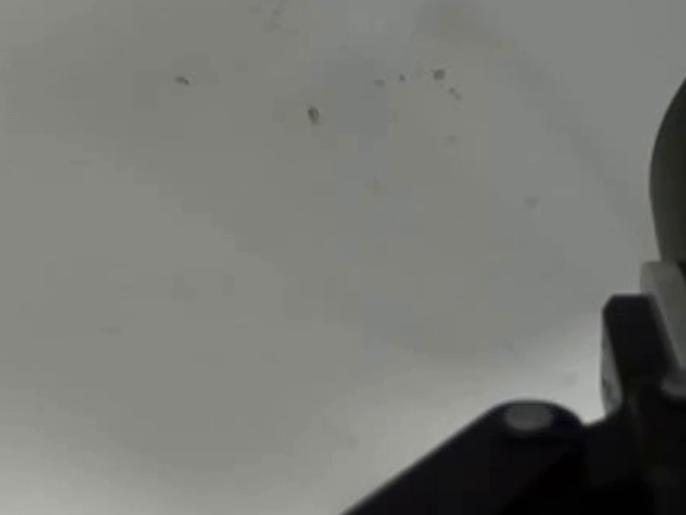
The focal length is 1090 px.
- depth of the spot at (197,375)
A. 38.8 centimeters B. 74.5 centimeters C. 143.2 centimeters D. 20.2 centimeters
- A
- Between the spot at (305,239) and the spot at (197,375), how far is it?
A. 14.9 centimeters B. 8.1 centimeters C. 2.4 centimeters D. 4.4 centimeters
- B
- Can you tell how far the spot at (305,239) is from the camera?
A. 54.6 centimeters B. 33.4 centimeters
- B
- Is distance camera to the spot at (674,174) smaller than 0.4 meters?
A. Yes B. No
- A
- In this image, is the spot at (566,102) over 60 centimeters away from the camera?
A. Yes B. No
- B
